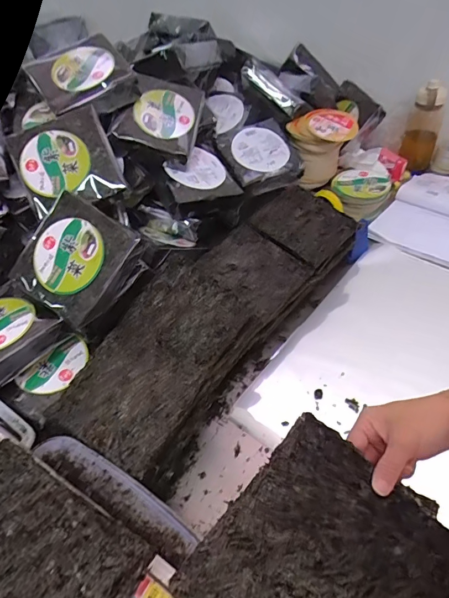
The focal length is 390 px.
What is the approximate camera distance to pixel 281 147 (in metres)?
1.07

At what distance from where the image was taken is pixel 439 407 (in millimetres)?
378

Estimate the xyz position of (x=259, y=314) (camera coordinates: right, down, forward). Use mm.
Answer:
(66, 29, 750)

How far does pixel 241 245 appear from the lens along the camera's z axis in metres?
0.86

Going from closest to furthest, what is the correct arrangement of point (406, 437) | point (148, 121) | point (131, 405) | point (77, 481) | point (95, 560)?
point (95, 560) < point (406, 437) < point (77, 481) < point (131, 405) < point (148, 121)

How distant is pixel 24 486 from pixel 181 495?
0.34 meters

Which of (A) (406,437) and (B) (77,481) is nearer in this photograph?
(A) (406,437)

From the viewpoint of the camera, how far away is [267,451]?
68.2cm

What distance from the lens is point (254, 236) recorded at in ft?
2.89

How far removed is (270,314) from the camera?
759 millimetres

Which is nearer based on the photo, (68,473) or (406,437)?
(406,437)

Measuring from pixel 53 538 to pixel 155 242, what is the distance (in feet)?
2.23

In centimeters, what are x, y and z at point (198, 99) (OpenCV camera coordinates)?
(-6.6, -50.8, 99.9)

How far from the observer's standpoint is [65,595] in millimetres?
295

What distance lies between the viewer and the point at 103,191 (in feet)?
2.68

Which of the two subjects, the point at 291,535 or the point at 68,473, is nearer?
the point at 291,535

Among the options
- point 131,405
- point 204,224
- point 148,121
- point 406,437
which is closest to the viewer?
point 406,437

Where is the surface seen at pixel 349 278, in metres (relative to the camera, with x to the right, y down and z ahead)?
(0.319, -0.053, 1.002)

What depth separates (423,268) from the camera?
99.3cm

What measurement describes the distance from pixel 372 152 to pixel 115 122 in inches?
34.14

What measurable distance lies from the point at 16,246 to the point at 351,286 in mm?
818

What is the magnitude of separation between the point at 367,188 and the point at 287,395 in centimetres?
64.6

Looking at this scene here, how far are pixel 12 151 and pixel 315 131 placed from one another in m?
0.78
